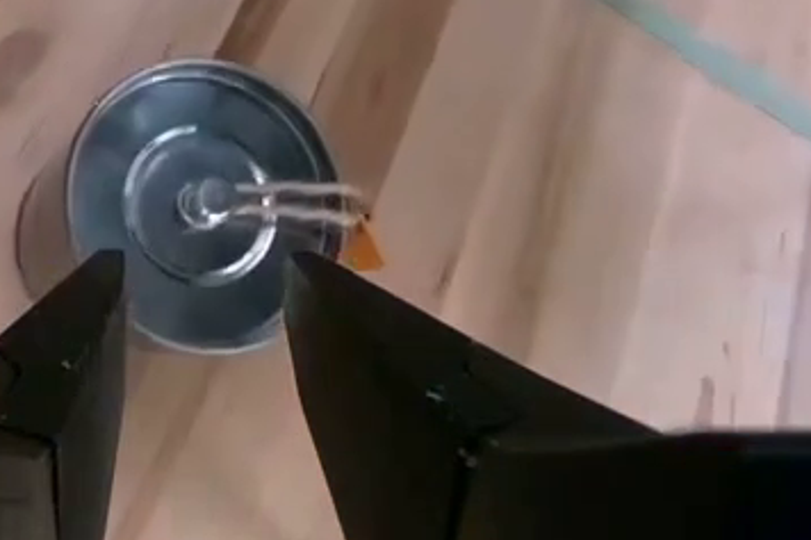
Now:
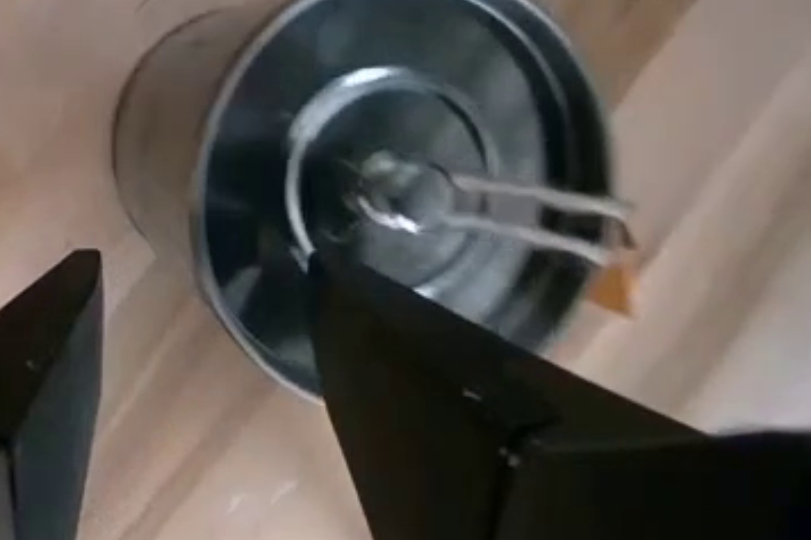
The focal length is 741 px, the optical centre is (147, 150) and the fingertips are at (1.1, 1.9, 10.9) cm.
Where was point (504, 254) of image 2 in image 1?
[283, 230]
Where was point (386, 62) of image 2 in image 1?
[179, 124]
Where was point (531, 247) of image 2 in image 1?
[298, 221]
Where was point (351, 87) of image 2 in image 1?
[161, 144]
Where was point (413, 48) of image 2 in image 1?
[198, 112]
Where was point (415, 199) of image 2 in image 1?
[215, 205]
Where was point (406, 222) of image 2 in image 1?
[213, 221]
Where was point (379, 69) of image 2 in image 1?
[176, 129]
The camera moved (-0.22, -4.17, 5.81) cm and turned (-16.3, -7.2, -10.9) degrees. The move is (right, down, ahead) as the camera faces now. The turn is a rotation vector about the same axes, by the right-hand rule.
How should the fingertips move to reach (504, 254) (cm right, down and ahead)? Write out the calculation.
In image 1: (283, 230)
Lens distortion: small
Without the rotation = (283, 230) rotated by (16.3, 7.2, 10.9) degrees = (385, 52)
Disparity in y = 52 − 254 = -202 px
Pixels from centre = 52 − 150 = -98 px
Depth = (focal length × move down − pixels from centre × move ahead) ÷ disparity = (741 × (-4.17) − (-98) × 5.81) ÷ (-202) = (-3089.97 − (-569.38)) ÷ (-202) = -2520.59 ÷ (-202) = 12.5 cm
Right of the camera = (x − centre x) × depth ÷ focal length = (504 − 147) × 12.5 ÷ 741 = 6.0 cm
Down from the camera = (y − centre y) × depth ÷ focal length = (254 − 150) × 12.5 ÷ 741 = 1.8 cm
Offset = (right, down, depth) − fingertips = (6.0, 1.8, 12.5) − (1.1, 1.9, 10.9) = (4.9, -0.1, 1.6) cm
Would the fingertips close on that exact spot? no
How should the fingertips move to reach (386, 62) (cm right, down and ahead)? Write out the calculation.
In image 1: (179, 124)
Lens distortion: small
Without the rotation = (179, 124) rotated by (16.3, 7.2, 10.9) degrees = (303, -80)
Disparity in y = -80 − 62 = -142 px
Pixels from centre = -80 − 150 = -230 px
Depth = (focal length × move down − pixels from centre × move ahead) ÷ disparity = (741 × (-4.17) − (-230) × 5.81) ÷ (-142) = (-3089.97 − (-1336.3)) ÷ (-142) = -1753.67 ÷ (-142) = 12.3 cm
Right of the camera = (x − centre x) × depth ÷ focal length = (386 − 147) × 12.3 ÷ 741 = 4.0 cm
Down from the camera = (y − centre y) × depth ÷ focal length = (62 − 150) × 12.3 ÷ 741 = -1.5 cm
Offset = (right, down, depth) − fingertips = (4.0, -1.5, 12.3) − (1.1, 1.9, 10.9) = (2.9, -3.4, 1.4) cm
Would the fingertips close on that exact spot? no
